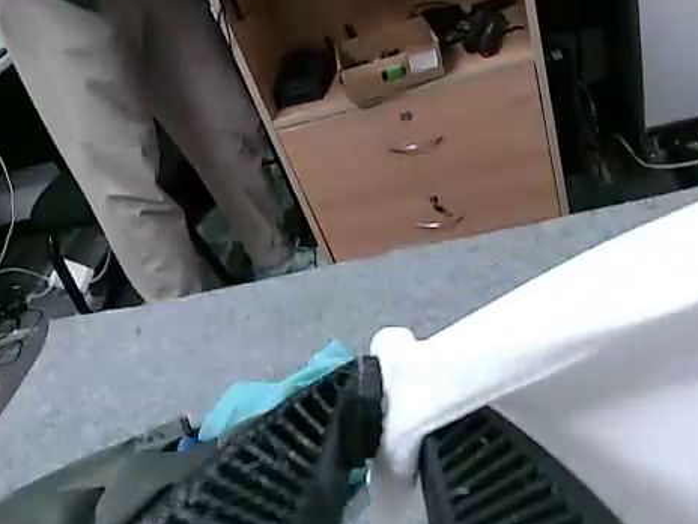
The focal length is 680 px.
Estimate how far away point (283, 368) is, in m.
0.58
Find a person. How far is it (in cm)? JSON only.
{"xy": [115, 100], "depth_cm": 114.4}
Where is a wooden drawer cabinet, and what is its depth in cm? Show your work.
Pixel: (415, 160)
Endpoints: (304, 186), (544, 137)
Span in pixels = sqrt((544 - 304)^2 + (186 - 137)^2) = 245 px
Real span: about 47.0 cm
Distance = focal length * real span / span in pixels = 680 * 47.0 / 245 = 130.4 cm
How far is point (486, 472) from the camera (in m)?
0.10
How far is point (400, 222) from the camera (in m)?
1.39
